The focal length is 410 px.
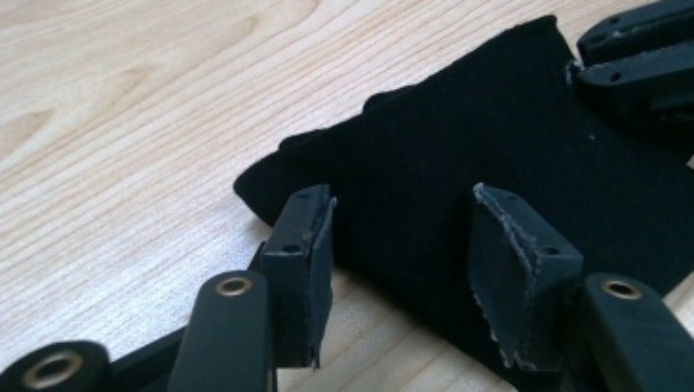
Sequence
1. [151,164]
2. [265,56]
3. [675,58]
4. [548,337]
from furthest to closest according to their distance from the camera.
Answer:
[265,56]
[151,164]
[675,58]
[548,337]

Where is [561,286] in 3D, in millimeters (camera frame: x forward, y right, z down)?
(67, 36, 15)

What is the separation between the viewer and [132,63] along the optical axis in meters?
0.156

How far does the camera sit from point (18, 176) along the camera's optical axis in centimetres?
13.1

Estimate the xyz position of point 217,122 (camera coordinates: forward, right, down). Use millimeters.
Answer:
(145, -45, -25)

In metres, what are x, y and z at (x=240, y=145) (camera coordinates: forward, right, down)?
(0.141, -0.036, -0.017)

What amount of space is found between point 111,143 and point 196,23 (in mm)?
63

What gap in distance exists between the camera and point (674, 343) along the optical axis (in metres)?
0.053

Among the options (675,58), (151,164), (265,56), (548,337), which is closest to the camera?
(548,337)

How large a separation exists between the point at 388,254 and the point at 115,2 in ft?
0.525

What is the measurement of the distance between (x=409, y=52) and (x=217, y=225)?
0.334 feet

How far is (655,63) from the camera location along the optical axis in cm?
9.8

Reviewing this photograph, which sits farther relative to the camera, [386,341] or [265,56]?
[265,56]

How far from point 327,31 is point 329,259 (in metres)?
0.115

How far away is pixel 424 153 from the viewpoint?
0.096 meters

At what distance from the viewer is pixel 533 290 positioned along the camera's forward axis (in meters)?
0.068

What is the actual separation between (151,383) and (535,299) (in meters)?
0.062

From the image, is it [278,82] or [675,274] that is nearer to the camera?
[675,274]

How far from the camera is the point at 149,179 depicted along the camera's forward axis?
0.133m

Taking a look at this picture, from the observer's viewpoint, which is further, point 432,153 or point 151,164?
point 151,164

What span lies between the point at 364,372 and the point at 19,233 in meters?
0.106

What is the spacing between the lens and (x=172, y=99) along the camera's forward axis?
0.489 feet

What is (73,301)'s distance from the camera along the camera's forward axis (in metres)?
0.113
